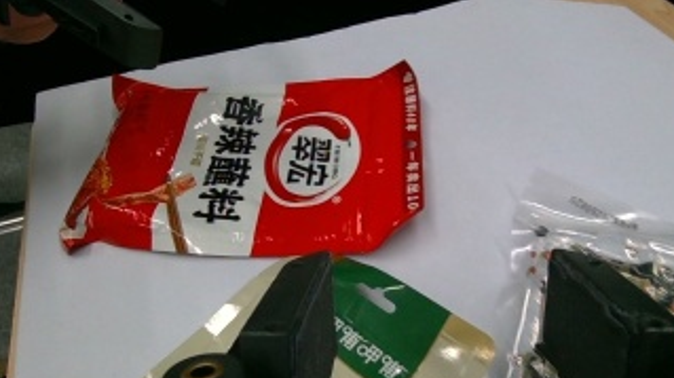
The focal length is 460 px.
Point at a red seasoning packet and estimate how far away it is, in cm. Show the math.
Pixel: (269, 172)
Opposite edges: (91, 169), (420, 155)
Apparent span = sqrt((420 - 91)^2 + (169 - 155)^2) = 329 px
Actual span: about 19.9 cm
Distance from the camera = focal length * actual span / apparent span = 460 * 19.9 / 329 = 27.8 cm
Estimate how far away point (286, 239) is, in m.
0.267
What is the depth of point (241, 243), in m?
0.266
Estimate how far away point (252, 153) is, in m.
0.306
